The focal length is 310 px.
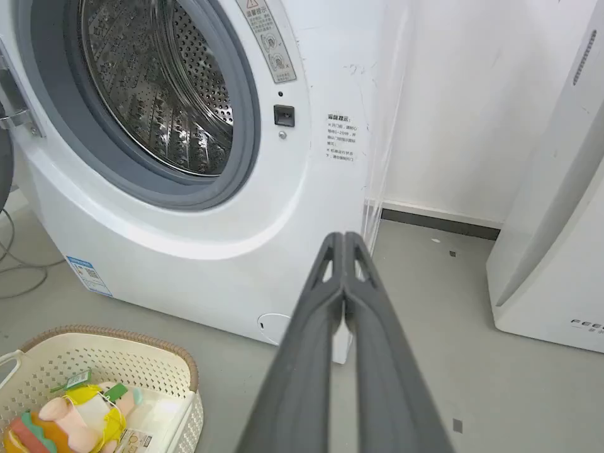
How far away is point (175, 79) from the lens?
0.65m

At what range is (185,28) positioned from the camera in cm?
57.6

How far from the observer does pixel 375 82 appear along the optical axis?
0.874ft

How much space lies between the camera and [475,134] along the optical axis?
28.47 inches

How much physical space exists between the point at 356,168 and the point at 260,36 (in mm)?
157

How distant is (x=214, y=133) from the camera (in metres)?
0.72

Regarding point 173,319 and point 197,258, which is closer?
point 197,258

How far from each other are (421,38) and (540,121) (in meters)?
0.34

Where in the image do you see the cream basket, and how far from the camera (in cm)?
(116,337), 51.8 cm

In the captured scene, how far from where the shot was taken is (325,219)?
1.240ft

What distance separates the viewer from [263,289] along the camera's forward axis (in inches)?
20.12

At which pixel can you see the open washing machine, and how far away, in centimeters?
[201,276], 54.8 centimeters

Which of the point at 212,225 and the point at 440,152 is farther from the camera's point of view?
the point at 440,152

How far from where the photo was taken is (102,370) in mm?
578

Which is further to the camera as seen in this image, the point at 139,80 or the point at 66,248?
the point at 66,248

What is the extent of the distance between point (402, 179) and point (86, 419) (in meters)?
0.85

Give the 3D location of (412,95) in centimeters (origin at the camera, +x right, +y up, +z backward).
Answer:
(27.1, 32.2, -73.0)

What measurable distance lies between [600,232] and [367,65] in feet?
1.47

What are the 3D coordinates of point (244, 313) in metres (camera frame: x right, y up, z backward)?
(-0.104, -0.157, -0.578)
